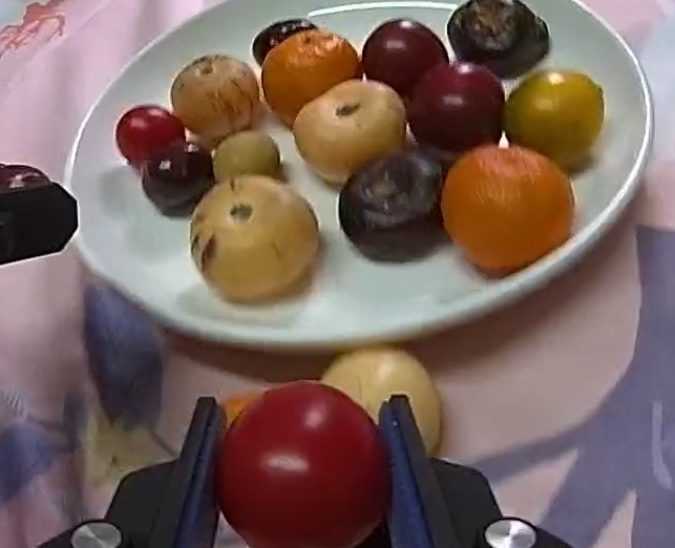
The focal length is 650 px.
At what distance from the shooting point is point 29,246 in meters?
0.153

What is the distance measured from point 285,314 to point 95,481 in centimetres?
8.9

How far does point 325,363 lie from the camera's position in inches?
8.60

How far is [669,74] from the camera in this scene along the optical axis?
0.285 meters

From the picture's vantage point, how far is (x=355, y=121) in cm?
24.8

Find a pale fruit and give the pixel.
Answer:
[385,387]

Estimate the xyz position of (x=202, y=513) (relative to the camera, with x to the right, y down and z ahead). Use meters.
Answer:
(-0.020, 0.036, 0.092)

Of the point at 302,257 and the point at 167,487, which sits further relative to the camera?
the point at 302,257

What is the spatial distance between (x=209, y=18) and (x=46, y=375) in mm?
216

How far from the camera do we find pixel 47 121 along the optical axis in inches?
14.19

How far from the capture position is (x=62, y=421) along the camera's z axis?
220 mm

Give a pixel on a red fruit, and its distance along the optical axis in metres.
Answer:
[301,471], 0.100 metres

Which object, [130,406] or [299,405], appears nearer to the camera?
[299,405]

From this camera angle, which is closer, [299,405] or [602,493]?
[299,405]

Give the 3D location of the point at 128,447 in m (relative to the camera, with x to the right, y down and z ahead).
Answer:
(-0.072, 0.061, 0.211)

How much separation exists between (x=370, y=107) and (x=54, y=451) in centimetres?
17.9

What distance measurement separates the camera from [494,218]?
20.1 cm

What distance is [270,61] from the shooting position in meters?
0.283

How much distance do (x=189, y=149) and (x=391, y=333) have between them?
12.8 cm
